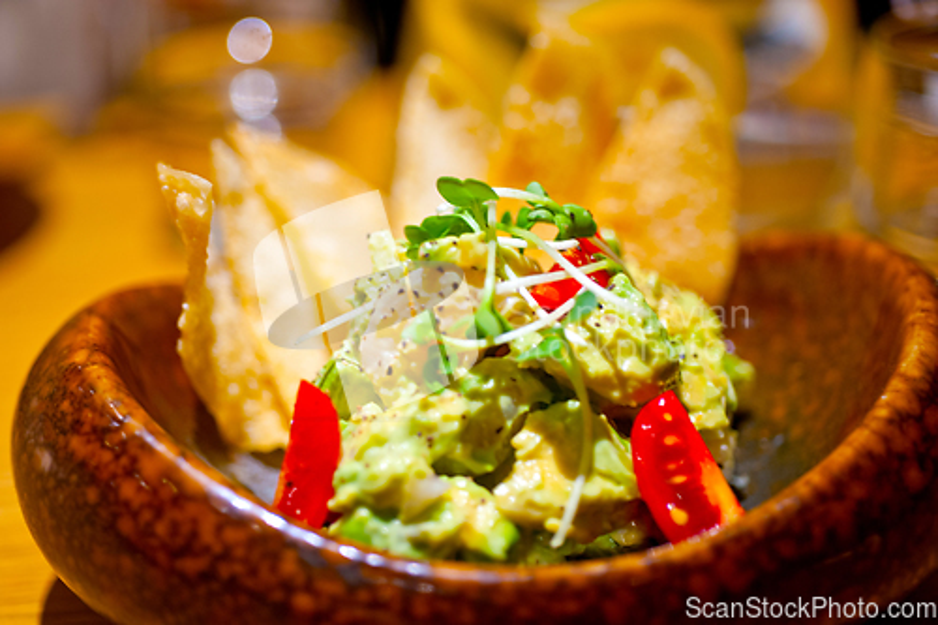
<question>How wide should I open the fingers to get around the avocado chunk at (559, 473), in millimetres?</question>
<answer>25 mm.</answer>
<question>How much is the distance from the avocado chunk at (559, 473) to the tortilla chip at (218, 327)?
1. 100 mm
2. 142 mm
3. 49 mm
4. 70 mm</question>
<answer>1. 100 mm</answer>
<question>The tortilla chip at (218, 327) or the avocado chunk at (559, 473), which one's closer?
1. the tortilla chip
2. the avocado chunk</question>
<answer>2. the avocado chunk</answer>
